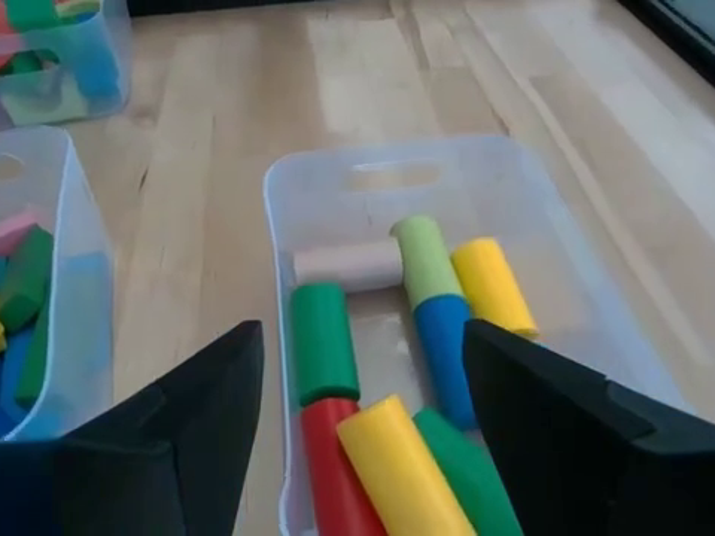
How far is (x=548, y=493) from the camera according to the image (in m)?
0.077

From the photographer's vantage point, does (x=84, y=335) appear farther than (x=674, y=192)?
No

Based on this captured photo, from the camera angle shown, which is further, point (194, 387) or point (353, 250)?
point (353, 250)

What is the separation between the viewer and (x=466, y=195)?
29.2cm

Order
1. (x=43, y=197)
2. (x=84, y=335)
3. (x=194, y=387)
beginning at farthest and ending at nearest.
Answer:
(x=43, y=197), (x=84, y=335), (x=194, y=387)

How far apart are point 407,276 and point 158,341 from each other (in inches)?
5.88

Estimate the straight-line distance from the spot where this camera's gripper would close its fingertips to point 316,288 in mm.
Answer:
152

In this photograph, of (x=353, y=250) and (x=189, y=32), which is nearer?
(x=353, y=250)

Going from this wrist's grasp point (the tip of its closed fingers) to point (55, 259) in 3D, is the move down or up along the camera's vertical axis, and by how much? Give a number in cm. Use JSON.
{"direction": "up", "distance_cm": 2.3}

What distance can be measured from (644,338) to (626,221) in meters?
0.094

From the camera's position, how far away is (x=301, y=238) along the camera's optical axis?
285 mm

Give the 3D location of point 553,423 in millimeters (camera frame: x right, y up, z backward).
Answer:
(29, -23, -75)

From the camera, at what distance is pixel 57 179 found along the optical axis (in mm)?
291

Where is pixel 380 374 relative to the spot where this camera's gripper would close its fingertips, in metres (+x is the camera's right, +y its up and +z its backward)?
(0.011, -0.038, -0.152)

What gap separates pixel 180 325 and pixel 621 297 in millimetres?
264

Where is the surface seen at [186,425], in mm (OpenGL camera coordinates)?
(-22, -20, -61)

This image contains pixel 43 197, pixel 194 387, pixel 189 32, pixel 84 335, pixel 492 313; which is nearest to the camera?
pixel 194 387

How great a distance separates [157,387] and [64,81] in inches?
16.59

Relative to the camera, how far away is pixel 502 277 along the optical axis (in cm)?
26.6

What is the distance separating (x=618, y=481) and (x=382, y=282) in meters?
0.219

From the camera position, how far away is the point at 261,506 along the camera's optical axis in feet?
0.728

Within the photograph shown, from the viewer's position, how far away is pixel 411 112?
0.422m

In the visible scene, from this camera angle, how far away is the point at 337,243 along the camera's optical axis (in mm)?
294

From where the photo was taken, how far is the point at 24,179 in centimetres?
28.7

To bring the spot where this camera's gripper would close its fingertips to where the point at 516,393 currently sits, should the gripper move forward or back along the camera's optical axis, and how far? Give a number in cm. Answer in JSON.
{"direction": "back", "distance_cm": 2.4}

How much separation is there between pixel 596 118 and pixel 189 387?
434 millimetres

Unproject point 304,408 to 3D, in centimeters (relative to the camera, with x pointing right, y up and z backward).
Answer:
(-2.5, -6.7, -22.7)
